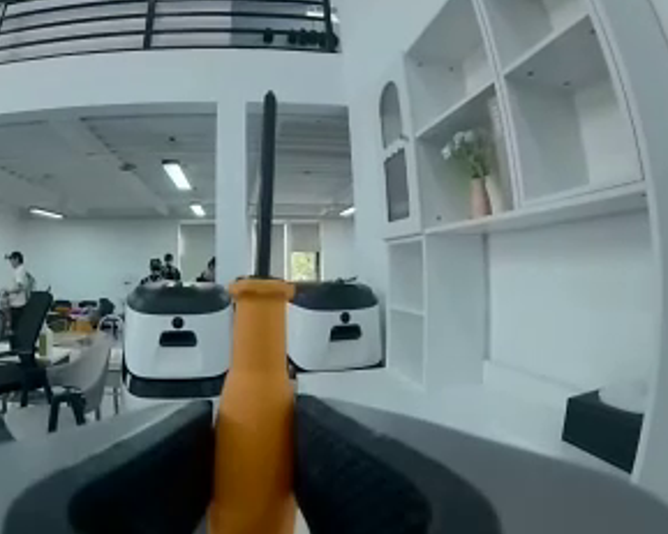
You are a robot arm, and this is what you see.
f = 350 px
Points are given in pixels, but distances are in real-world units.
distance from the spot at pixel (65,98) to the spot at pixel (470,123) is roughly 8.5 feet
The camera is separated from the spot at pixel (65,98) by 6.1 feet.
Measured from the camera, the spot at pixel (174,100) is 6.8 feet away.
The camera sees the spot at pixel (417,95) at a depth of 3.7 feet.
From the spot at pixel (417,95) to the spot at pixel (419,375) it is 3.1 feet.
